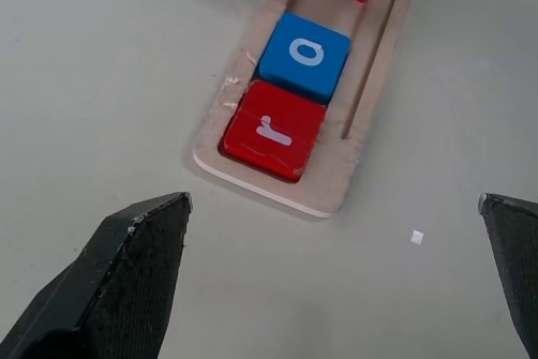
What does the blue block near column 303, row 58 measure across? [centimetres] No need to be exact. In reality, the blue block near column 303, row 58 is 3 centimetres wide.
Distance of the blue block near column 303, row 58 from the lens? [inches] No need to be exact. The blue block near column 303, row 58 appears at a camera distance of 7 inches.
